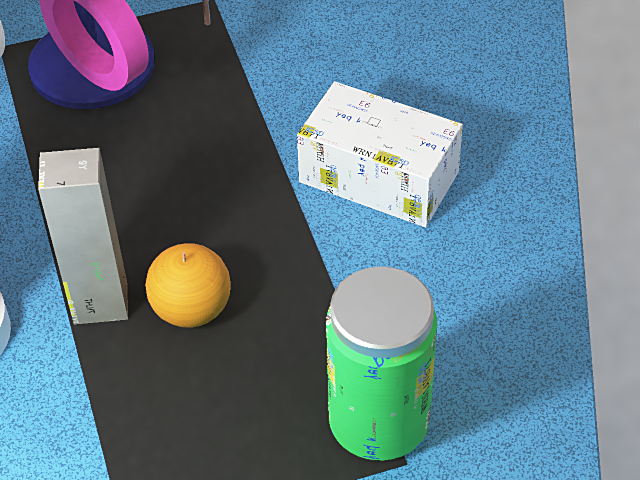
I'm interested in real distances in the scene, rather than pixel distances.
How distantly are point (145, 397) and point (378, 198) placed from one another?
11.03 inches

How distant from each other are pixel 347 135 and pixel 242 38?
23.7cm

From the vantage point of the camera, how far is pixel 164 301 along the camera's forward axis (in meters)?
1.141

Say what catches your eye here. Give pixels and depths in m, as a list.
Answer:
- jar (380, 362): 0.990 m

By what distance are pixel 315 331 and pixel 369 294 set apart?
0.178 meters

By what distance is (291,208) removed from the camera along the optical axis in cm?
126.6

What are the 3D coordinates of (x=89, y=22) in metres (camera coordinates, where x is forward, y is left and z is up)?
(1.337, 0.222, 0.209)

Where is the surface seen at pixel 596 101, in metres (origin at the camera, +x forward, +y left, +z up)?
(2.407, -0.479, 0.240)

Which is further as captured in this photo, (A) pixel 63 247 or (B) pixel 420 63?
(B) pixel 420 63

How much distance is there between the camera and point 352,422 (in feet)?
3.472

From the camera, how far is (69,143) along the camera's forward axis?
1.324m

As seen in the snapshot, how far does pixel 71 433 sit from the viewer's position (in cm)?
111.8

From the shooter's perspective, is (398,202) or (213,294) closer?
(213,294)

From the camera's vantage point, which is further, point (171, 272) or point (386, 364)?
point (171, 272)

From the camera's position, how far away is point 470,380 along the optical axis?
114.3 centimetres

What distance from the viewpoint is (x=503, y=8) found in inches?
56.57

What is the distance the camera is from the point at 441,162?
1.219 m

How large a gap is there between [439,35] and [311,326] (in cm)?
38.7
